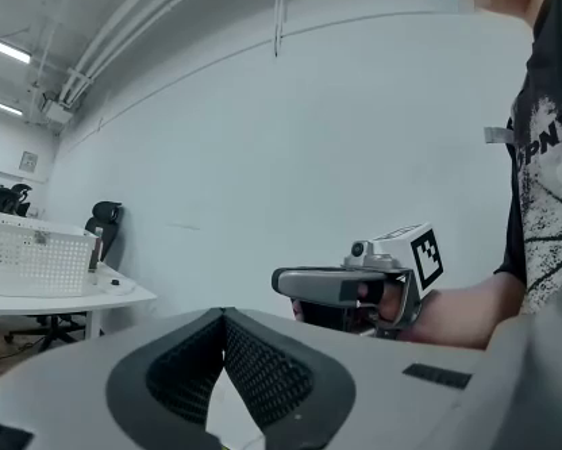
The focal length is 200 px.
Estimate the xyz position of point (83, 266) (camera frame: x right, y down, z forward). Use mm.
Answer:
(-607, 151, 446)

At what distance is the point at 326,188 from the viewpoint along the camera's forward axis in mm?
761

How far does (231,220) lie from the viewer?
0.88 m

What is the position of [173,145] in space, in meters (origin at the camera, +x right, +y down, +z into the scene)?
(-0.659, -0.510, 1.104)

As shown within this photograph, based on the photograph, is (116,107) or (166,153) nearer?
(166,153)

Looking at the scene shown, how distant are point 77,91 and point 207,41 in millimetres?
2497

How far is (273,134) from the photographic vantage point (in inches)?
33.77

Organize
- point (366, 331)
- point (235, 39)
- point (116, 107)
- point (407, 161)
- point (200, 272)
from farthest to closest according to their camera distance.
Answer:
point (116, 107) > point (235, 39) > point (200, 272) > point (407, 161) > point (366, 331)

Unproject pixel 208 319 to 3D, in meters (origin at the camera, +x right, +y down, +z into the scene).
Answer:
(-0.034, 0.048, 0.093)

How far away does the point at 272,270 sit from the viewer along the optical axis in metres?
0.79

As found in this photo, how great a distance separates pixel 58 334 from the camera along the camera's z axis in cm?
81.0

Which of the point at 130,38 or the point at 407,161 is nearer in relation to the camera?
the point at 407,161

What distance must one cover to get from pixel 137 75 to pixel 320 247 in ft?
8.47

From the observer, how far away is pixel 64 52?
4.652 ft

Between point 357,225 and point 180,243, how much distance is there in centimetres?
82.6

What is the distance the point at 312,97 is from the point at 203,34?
1306 mm

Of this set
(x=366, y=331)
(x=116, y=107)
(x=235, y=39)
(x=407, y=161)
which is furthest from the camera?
(x=116, y=107)

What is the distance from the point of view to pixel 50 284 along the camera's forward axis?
0.35m

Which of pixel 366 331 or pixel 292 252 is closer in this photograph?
pixel 366 331

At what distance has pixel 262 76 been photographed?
3.010ft

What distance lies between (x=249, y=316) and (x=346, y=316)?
17.0 cm

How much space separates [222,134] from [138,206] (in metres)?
0.79

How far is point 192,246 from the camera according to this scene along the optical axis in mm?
941
